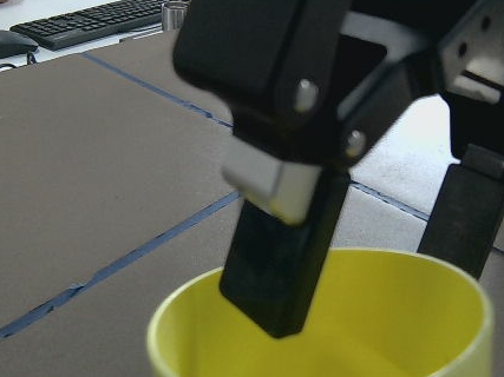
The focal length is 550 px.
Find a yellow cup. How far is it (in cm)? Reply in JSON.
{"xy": [392, 350], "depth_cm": 16.2}
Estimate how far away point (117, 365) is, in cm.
34.5
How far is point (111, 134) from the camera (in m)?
0.60
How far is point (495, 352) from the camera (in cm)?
38.3
